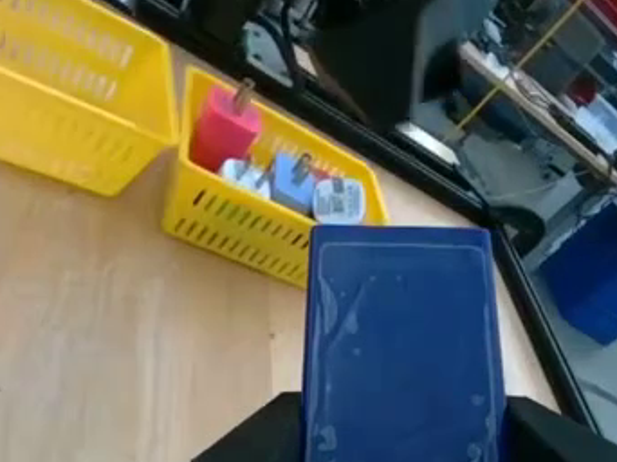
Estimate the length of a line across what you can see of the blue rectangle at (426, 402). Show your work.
Actual size ≈ 3.3 cm
Endpoints: (302, 399), (505, 404)
Apparent size = √((505 − 302)² + (404 − 399)²) = 203 px
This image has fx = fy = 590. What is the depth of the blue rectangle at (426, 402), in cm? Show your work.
Distance from the camera = focal length × actual size ÷ apparent size = 590 × 3.3 ÷ 203 = 9.6 cm
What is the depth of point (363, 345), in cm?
9.8
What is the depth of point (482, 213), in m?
0.681
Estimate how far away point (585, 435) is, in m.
0.084
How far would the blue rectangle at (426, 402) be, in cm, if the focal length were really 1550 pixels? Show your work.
Distance from the camera = focal length × actual size ÷ apparent size = 1550 × 3.3 ÷ 203 = 25.2 cm
